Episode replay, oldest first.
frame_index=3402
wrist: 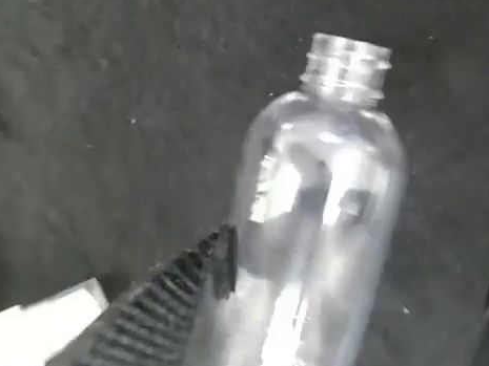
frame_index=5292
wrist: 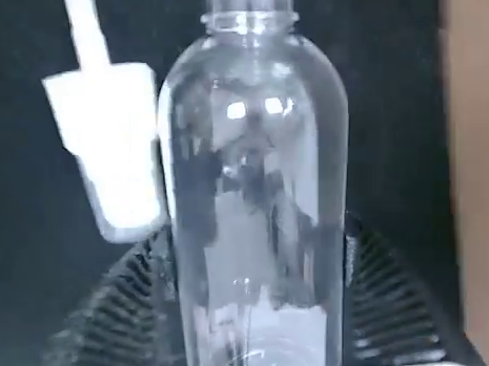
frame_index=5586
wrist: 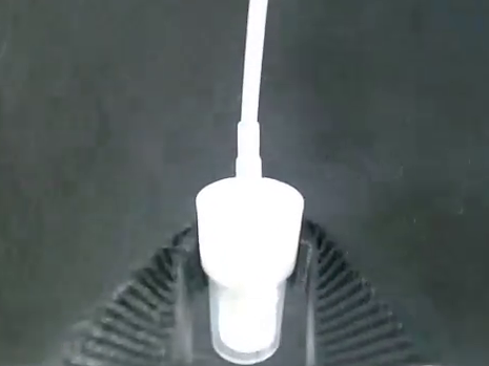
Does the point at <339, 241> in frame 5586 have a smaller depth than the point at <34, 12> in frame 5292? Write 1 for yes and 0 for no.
0
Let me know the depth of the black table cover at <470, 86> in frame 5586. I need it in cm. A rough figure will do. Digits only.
16
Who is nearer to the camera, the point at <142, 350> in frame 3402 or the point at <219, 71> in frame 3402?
point at <142, 350> in frame 3402
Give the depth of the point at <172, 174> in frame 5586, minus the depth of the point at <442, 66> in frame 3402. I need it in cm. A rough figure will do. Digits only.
5
